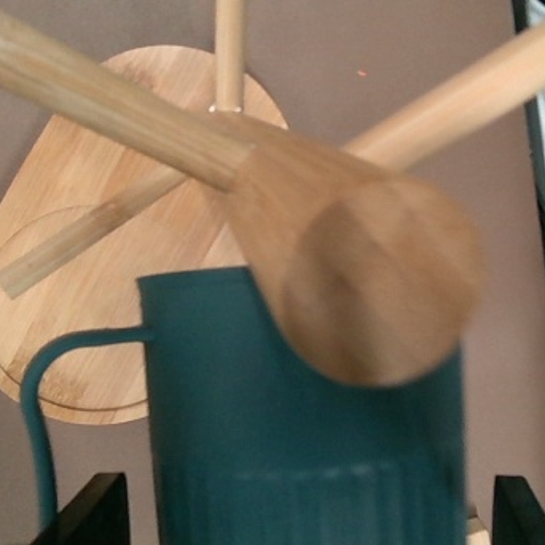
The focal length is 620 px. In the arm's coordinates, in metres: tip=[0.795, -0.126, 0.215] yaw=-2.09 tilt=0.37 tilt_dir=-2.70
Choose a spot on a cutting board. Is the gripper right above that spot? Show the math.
Cutting board: at (77, 168)
Going straight down, the gripper lands at: (217, 283)
Error right in the image ≈ -0.066 m
Error up in the image ≈ 0.072 m
Image right, in the arm's axes = (cos(yaw), sin(yaw)) = (cos(-2.09), sin(-2.09)) = (-0.496, -0.868)
Image up, in the arm's axes = (-sin(yaw), cos(yaw)) = (0.868, -0.496)
Move = error right * image right + error up * image up = -0.066 * (-0.496, -0.868) + 0.072 * (0.868, -0.496) = (0.095, 0.022) m
Goal = tip + move = (0.795, -0.126) + (0.095, 0.022) = (0.890, -0.104) m
Distance to move = sqrt(0.095^2 + 0.022^2) = 0.098 m
Lined up (within 0.02 m)? 0.098 >= 0.02, so no
